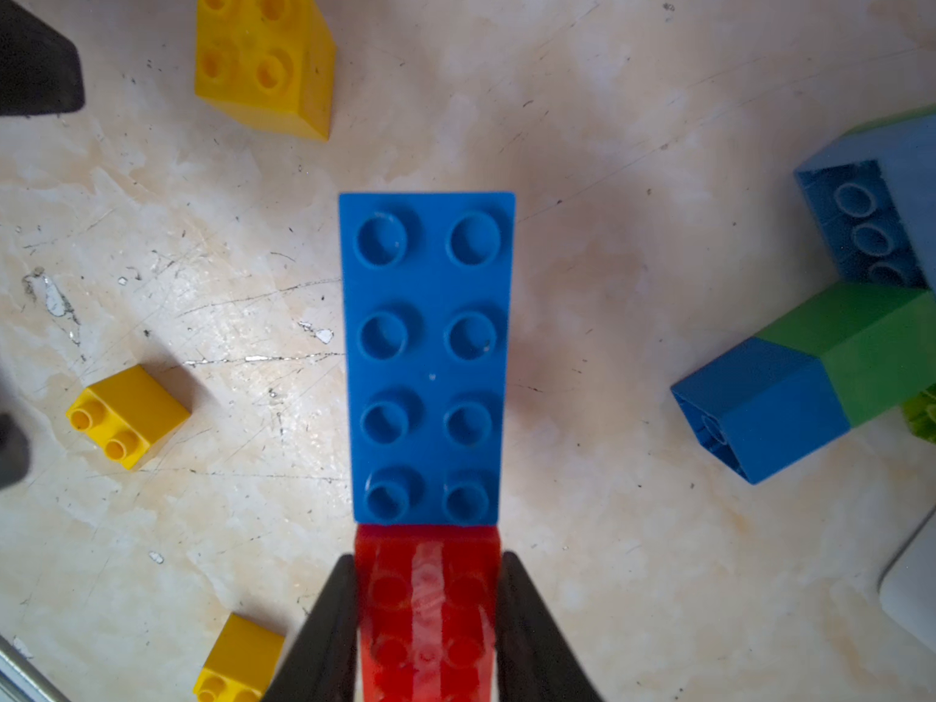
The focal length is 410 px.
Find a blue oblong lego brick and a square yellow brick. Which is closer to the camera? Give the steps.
Blue oblong lego brick: pixel (425, 280), depth ≈ 7.5 cm
Square yellow brick: pixel (124, 412), depth ≈ 16.1 cm
Depths: 7.5 < 16.1
Closer to the camera: blue oblong lego brick
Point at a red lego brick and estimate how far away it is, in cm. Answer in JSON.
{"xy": [429, 569], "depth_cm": 8.7}
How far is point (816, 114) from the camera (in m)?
0.153
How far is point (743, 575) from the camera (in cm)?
20.1
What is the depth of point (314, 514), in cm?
19.9
